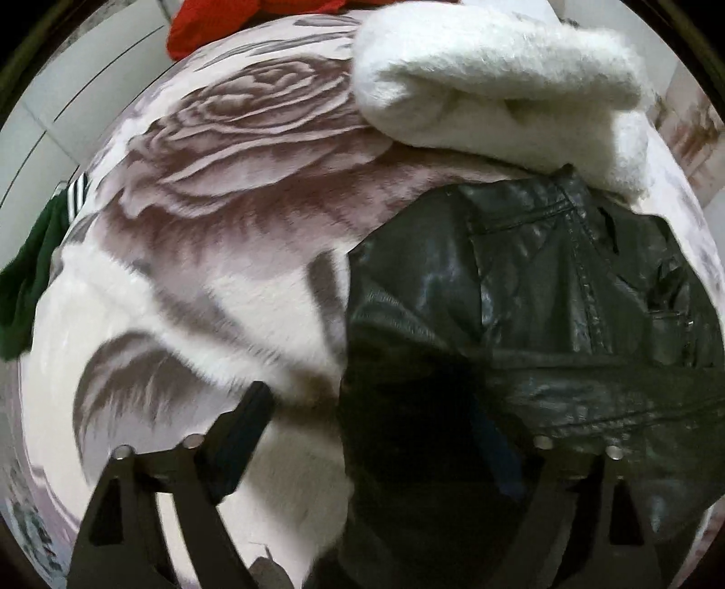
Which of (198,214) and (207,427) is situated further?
(198,214)

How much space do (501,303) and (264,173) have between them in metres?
0.19

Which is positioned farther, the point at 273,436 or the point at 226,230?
the point at 226,230

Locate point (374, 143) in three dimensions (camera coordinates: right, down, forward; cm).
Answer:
(0.9, -13.2, 19.7)

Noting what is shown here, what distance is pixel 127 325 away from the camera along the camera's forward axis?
0.15 metres

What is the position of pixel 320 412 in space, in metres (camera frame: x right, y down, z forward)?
(-0.021, 0.052, 0.132)

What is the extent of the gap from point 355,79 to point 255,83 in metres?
0.26

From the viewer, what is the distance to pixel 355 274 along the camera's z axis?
149mm

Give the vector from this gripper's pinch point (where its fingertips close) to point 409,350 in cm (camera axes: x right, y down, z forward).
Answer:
(2.2, -1.5, -0.3)

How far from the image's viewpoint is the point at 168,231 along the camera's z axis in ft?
0.57

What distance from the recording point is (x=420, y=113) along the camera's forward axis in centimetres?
14.1

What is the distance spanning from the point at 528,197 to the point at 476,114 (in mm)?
65

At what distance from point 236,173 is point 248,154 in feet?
0.09

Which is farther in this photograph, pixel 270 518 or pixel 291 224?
pixel 291 224

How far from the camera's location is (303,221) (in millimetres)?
175

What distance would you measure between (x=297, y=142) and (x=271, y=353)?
180 mm

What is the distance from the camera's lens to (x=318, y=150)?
0.20m

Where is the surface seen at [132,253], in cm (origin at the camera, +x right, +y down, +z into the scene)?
(-19.3, -4.6, 17.1)

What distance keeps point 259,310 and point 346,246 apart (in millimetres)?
64

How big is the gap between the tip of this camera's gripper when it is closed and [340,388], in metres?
0.01

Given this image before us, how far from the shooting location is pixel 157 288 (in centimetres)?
14.3

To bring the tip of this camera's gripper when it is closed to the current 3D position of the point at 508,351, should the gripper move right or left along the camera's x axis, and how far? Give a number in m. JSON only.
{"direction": "right", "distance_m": 0.072}

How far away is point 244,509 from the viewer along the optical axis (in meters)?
0.11

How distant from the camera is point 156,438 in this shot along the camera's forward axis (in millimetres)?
130

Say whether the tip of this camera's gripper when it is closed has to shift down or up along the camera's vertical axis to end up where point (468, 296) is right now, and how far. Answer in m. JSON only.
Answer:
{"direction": "up", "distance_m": 0.040}
